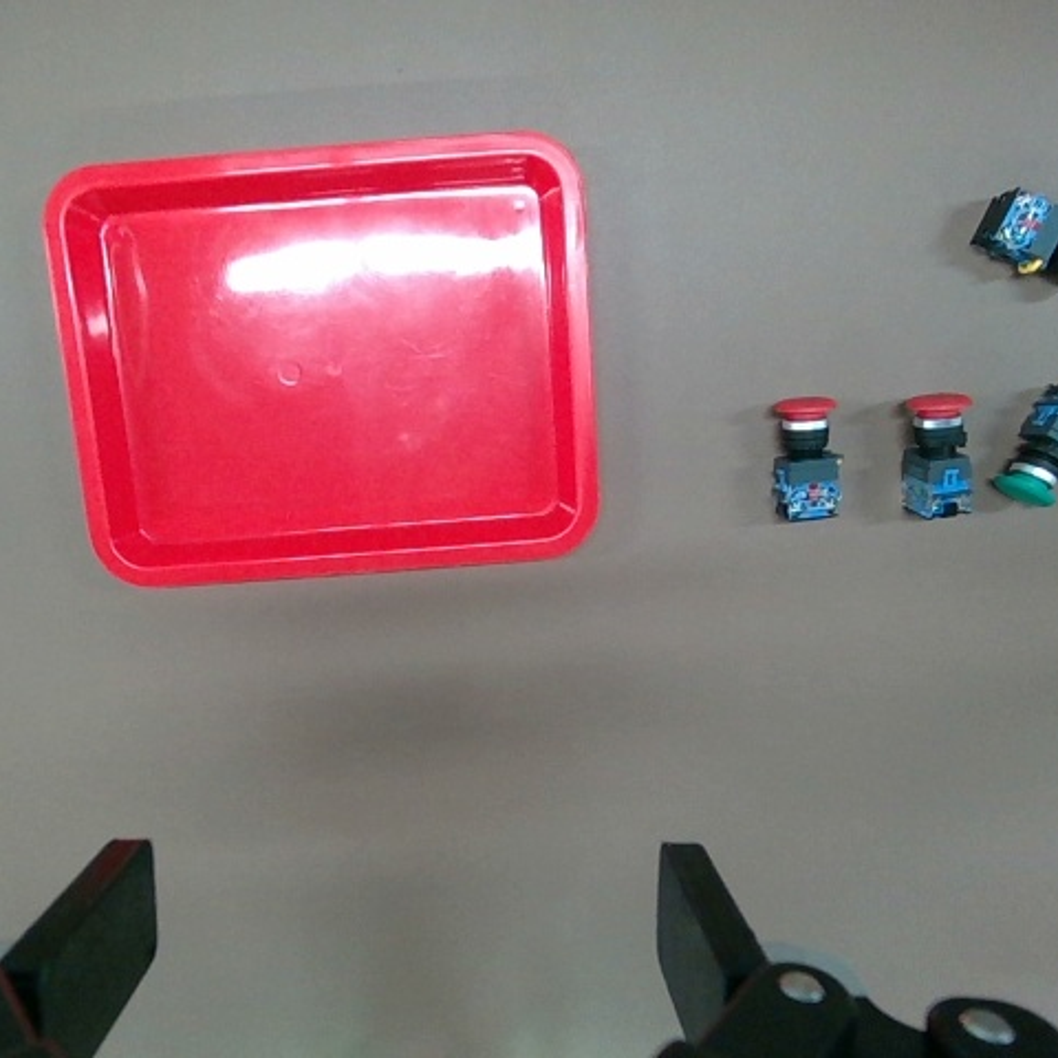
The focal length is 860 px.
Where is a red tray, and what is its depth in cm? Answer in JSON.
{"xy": [331, 373], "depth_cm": 56.1}
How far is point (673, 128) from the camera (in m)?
0.538
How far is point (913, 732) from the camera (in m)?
0.615
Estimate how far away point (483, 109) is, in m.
0.534
